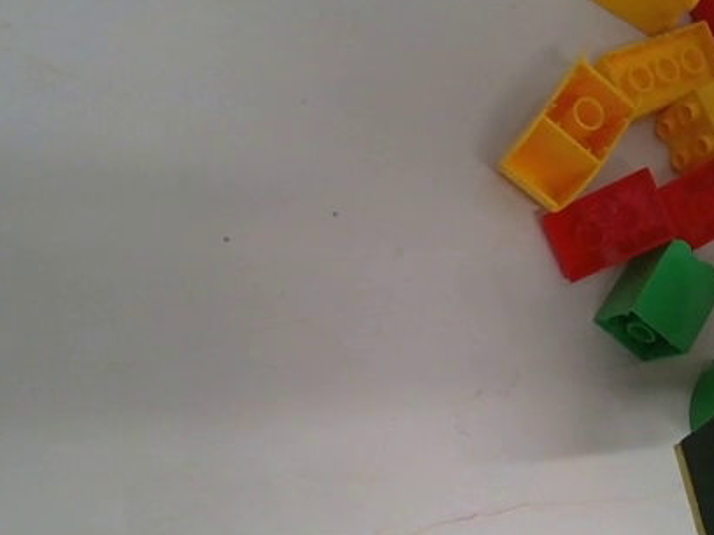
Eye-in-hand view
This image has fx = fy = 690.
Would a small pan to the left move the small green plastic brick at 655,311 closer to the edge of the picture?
Yes

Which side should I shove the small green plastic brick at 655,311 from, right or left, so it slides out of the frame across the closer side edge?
Left

